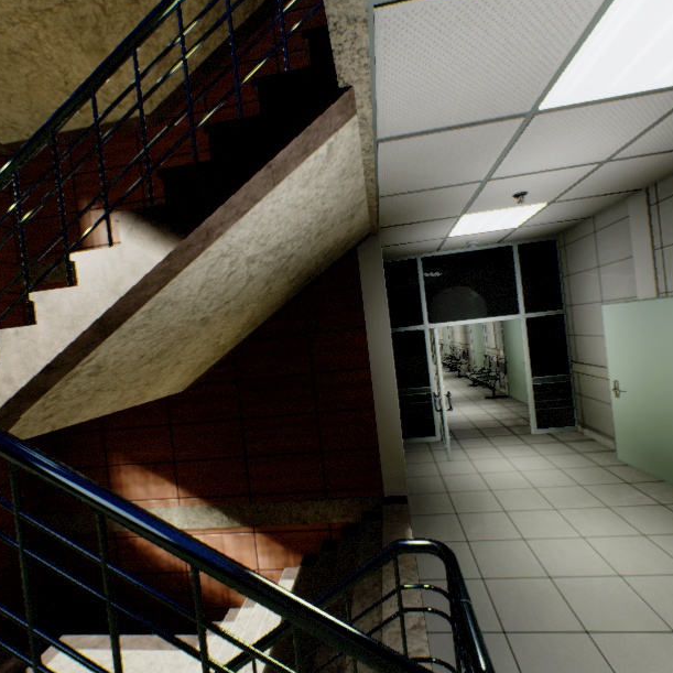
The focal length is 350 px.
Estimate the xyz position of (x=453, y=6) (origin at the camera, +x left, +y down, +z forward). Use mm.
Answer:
(-462, -1308, 1401)

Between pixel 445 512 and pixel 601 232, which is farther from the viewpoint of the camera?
pixel 601 232

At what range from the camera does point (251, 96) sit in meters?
4.50

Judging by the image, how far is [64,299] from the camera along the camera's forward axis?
6.16 ft

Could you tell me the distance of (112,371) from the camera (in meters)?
2.55

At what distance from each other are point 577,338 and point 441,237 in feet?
9.24

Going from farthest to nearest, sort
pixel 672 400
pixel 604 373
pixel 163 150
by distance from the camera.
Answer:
1. pixel 604 373
2. pixel 163 150
3. pixel 672 400

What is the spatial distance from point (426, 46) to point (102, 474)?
5849 mm

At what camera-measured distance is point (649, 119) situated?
2441mm

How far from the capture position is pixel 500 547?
10.3 ft

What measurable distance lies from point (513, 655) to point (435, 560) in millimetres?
966

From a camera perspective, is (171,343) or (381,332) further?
(381,332)

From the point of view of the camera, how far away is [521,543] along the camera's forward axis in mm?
3158

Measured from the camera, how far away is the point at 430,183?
3.13 m

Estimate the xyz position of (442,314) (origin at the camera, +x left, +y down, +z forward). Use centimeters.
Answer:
(-185, -38, 617)

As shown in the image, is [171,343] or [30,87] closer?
[171,343]

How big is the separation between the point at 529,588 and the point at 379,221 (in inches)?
144

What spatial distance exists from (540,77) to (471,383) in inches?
412

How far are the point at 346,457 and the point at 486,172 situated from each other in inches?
136

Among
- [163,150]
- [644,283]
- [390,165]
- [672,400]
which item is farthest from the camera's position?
[163,150]

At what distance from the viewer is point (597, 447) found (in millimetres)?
5115

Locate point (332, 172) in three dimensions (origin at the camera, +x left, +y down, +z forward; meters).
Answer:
(0.03, -1.04, 2.25)

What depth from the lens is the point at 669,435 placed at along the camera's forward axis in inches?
149
